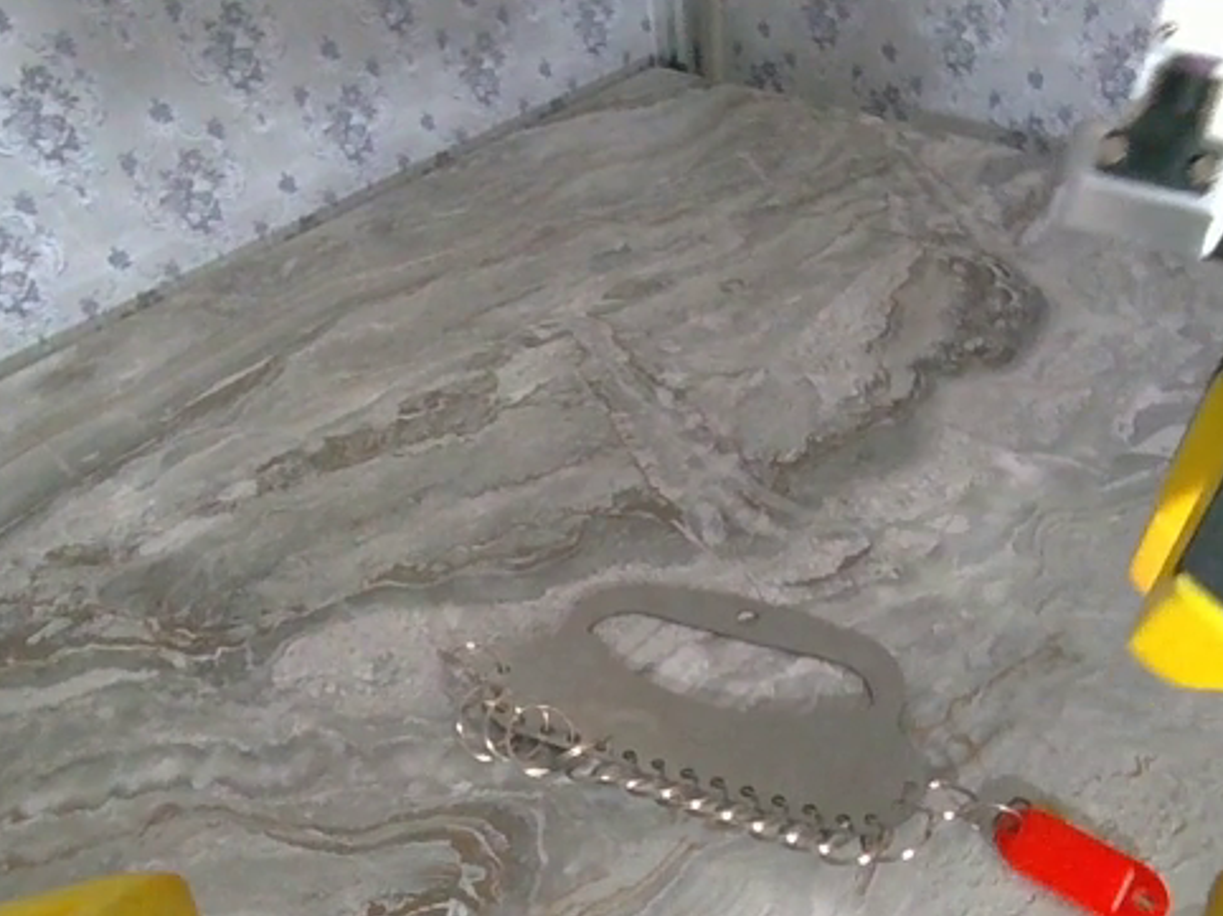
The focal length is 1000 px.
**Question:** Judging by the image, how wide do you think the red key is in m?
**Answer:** 0.020 metres

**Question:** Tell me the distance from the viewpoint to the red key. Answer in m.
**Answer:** 0.281 metres

